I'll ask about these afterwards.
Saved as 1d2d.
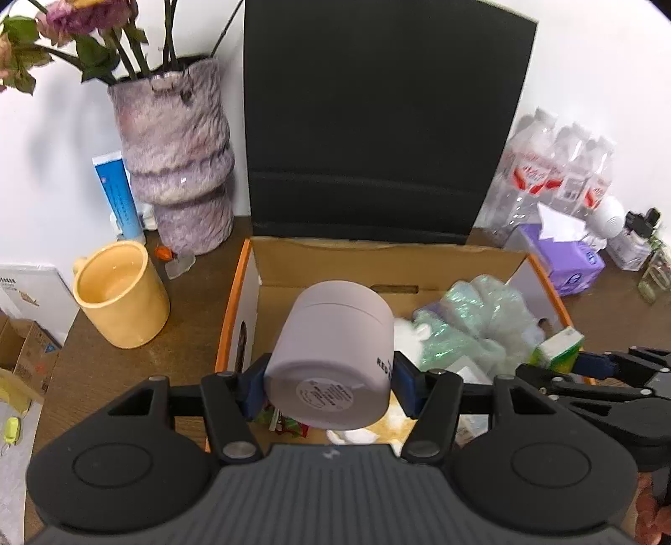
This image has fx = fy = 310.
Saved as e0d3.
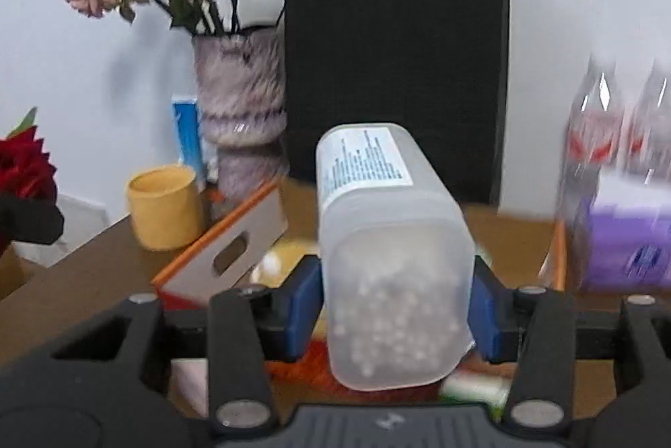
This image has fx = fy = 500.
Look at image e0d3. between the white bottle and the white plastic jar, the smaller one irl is the white plastic jar.
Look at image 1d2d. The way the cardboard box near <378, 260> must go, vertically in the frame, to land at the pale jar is down.
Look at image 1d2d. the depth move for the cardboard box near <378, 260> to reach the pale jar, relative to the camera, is closer
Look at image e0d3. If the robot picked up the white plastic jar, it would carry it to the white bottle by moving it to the right in the frame.
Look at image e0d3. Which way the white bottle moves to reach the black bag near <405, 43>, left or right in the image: left.
